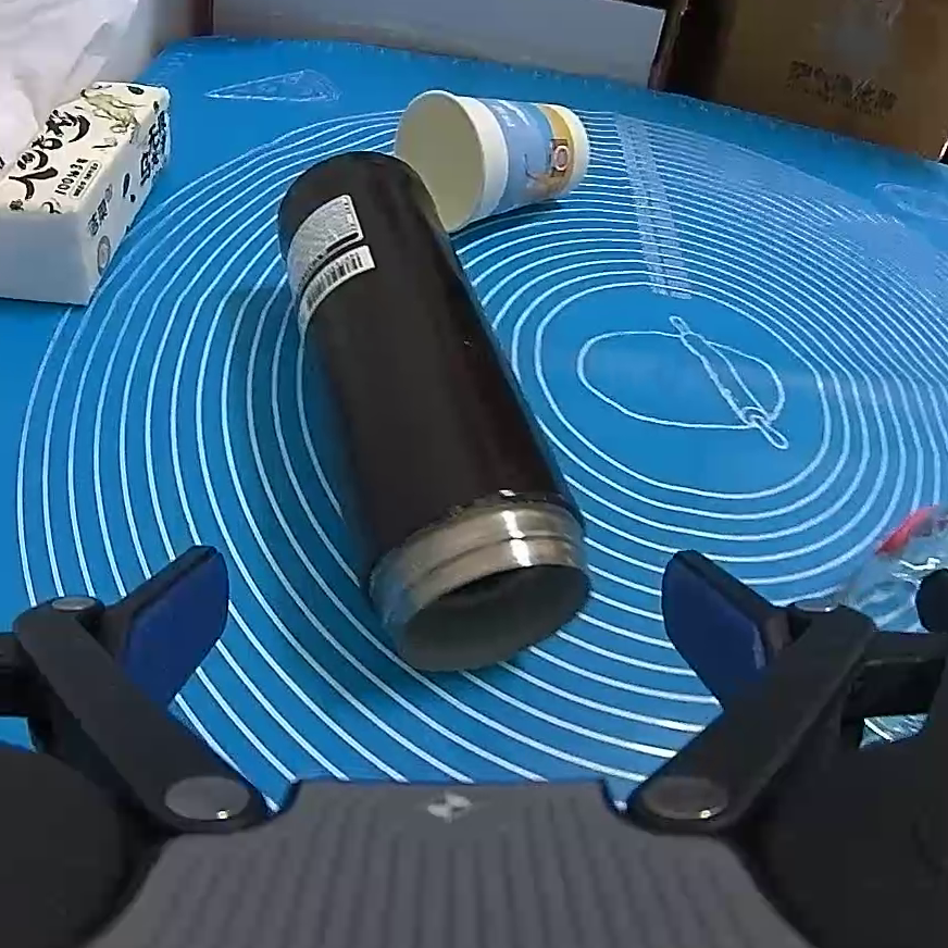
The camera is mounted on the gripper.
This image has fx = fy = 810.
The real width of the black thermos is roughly 5.7 cm.
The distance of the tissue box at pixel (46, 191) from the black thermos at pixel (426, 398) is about 19.5 cm.
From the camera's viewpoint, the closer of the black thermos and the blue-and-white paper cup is the black thermos.
